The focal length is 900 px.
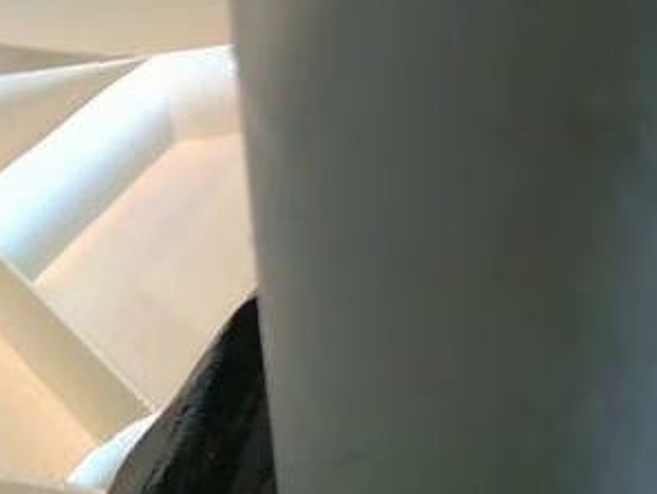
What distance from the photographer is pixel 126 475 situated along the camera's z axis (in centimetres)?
6.9

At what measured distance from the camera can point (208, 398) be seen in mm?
69

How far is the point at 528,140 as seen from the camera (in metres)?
0.049

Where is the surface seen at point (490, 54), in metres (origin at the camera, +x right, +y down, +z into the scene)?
(0.009, -0.011, 0.048)

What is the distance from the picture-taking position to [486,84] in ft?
0.160

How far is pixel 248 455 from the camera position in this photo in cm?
6.5

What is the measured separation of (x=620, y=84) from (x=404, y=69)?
1.2 cm

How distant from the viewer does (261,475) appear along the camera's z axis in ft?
0.210

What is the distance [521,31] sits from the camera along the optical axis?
4.7cm

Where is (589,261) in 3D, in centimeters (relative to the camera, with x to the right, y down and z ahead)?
(1.5, 0.1, 5.1)

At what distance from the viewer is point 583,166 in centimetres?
4.9

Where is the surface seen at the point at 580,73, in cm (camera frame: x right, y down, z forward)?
(1.4, -0.9, 4.6)

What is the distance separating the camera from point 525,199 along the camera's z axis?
5.1 cm
